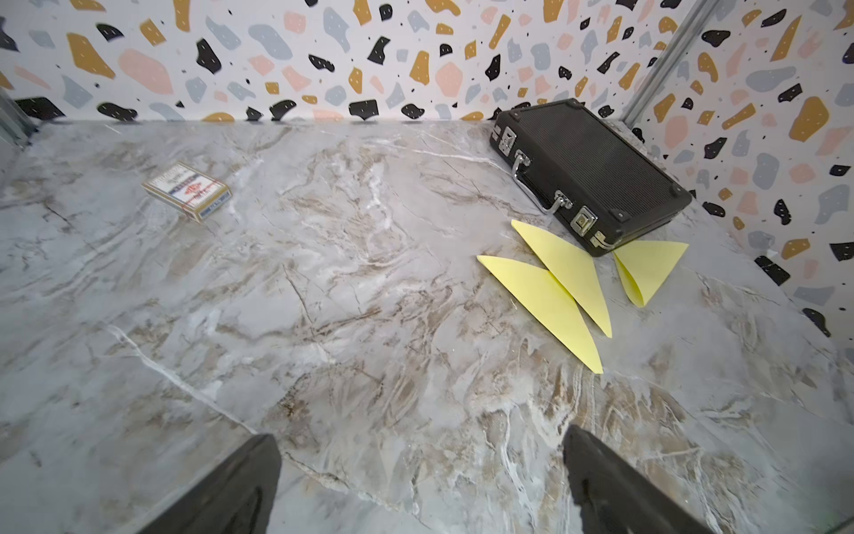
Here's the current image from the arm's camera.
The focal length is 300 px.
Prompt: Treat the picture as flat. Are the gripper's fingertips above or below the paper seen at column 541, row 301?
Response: below

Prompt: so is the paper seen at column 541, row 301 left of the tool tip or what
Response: no

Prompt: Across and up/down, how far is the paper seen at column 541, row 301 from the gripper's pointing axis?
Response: right 16.2 cm and down 12.8 cm

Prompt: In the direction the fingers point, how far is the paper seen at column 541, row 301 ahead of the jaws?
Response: about 28.6 cm

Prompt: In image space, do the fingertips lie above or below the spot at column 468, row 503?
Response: above

